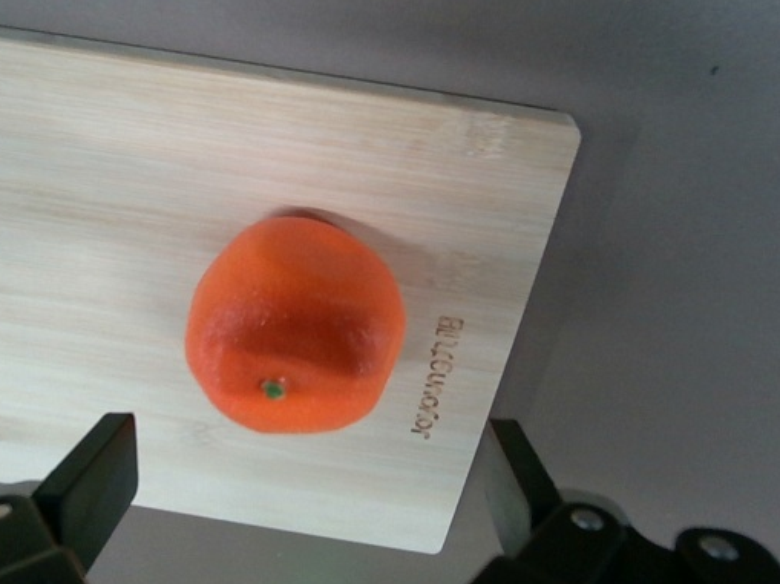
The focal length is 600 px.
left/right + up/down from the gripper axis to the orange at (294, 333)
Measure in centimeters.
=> left 0.6; up 2.8
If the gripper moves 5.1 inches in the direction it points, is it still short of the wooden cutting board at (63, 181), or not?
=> No.
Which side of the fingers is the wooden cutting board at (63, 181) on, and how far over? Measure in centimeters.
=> left 9.7
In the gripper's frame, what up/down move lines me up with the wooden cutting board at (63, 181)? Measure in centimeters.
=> up 7.3
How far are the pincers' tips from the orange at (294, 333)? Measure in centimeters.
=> 3.4
